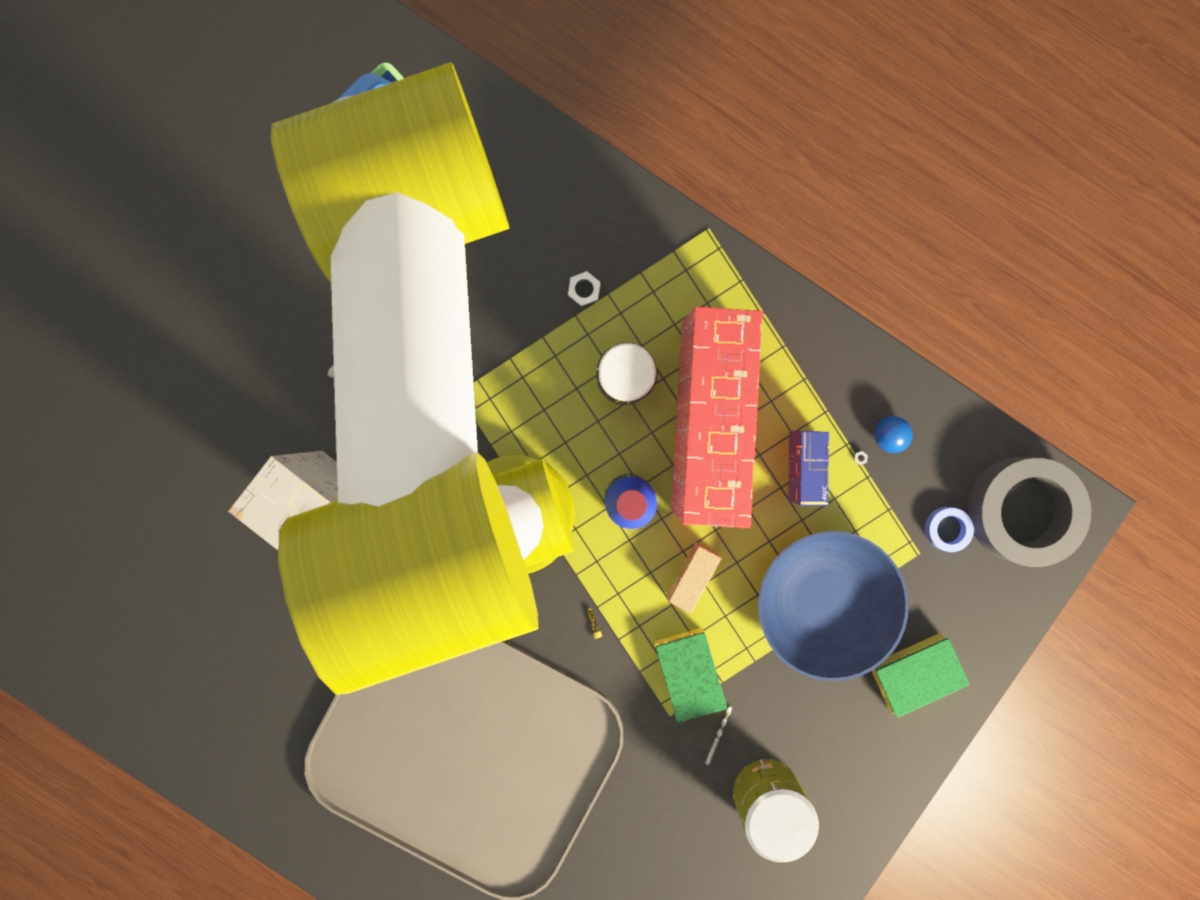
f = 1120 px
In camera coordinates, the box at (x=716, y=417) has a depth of 1.050 m.
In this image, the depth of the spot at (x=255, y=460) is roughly 1.224 m.
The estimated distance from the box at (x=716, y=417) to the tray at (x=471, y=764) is 0.487 m.
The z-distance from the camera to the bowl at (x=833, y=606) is 1.221 m.
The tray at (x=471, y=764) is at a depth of 1.229 m.
